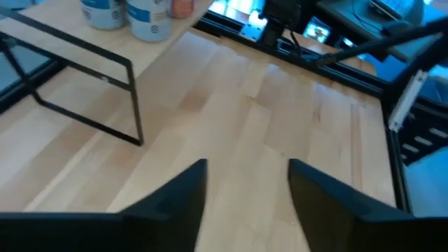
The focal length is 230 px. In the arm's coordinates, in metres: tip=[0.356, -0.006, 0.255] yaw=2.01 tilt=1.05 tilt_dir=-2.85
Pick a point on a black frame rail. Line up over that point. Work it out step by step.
Black frame rail: at (128, 87)
Where the gripper would land: below the image
Gap right in the image ≈ -0.107 m
Gap up in the image ≈ 0.162 m
Image right, in the arm's axes = (cos(yaw), sin(yaw)) = (cos(2.01), sin(2.01)) = (-0.425, 0.905)
Image up, in the arm's axes = (-sin(yaw), cos(yaw)) = (-0.905, -0.425)
Move = gap right × image right + gap up × image up = -0.107 × (-0.425, 0.905) + 0.162 × (-0.905, -0.425) = (-0.101, -0.166) m
New position = tip + move = (0.356, -0.006) + (-0.101, -0.166) = (0.255, -0.172) m
Length of the move = √((-0.101)² + (-0.166)²) = 0.194 m
Lined up before moving (within 0.02 m)? 0.194 ≥ 0.02, so no
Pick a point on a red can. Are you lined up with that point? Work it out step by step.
Red can: at (180, 11)
Where the gripper would land: below the image
Gap right in the image ≈ -0.066 m
Gap up in the image ≈ 0.326 m
Image right, in the arm's axes = (cos(yaw), sin(yaw)) = (cos(2.01), sin(2.01)) = (-0.425, 0.905)
Image up, in the arm's axes = (-sin(yaw), cos(yaw)) = (-0.905, -0.425)
Move = gap right × image right + gap up × image up = -0.066 × (-0.425, 0.905) + 0.326 × (-0.905, -0.425) = (-0.267, -0.198) m
New position = tip + move = (0.356, -0.006) + (-0.267, -0.198) = (0.089, -0.204) m
Length of the move = √((-0.267)² + (-0.198)²) = 0.332 m
Lined up (within 0.02 m)? 0.332 ≥ 0.02, so no
